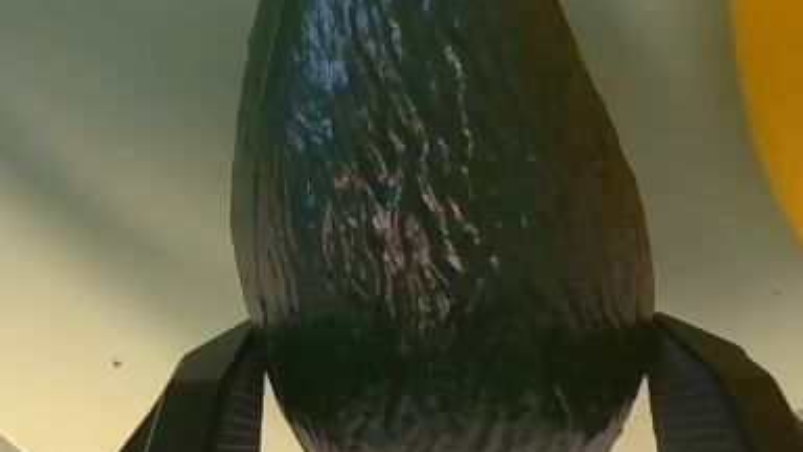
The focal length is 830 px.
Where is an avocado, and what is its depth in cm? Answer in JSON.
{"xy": [446, 262], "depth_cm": 9.6}
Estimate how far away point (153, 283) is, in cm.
15.8
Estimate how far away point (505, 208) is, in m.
0.095
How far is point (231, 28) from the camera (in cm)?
13.5
